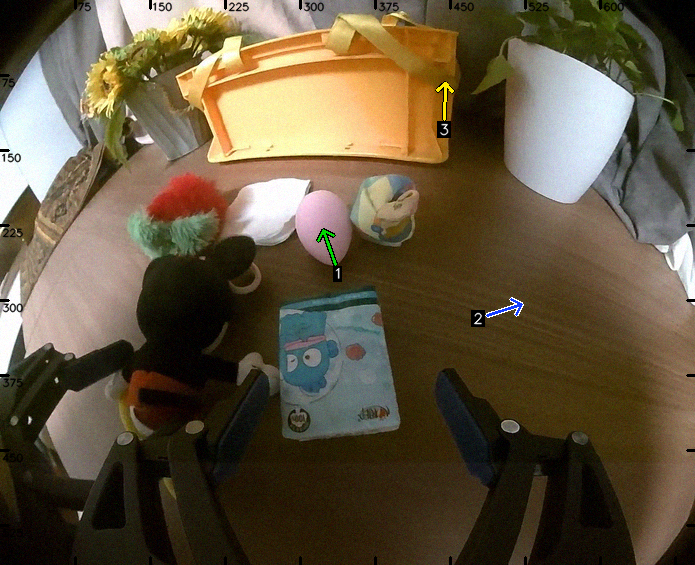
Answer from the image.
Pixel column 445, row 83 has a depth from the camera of 16.3 centimetres.
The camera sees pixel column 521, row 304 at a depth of 15.4 centimetres.
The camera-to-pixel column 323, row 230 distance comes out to 16.4 centimetres.
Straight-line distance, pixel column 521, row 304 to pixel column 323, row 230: 13.9 centimetres.
